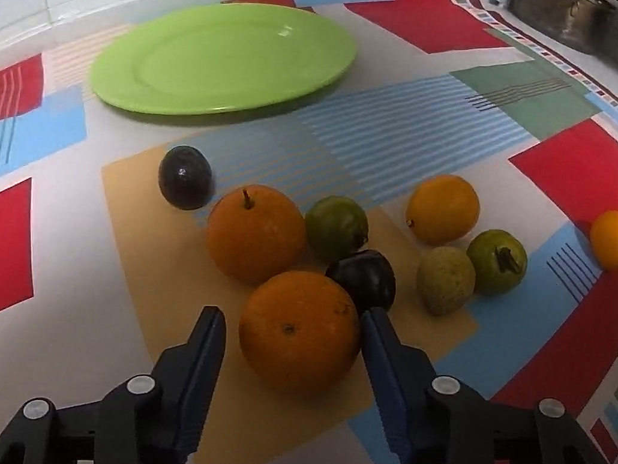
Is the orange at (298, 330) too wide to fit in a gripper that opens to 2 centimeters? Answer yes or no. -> yes
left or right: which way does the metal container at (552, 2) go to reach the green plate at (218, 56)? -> left
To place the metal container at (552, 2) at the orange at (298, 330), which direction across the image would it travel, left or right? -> left
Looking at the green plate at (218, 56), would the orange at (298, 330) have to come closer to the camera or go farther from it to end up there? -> farther
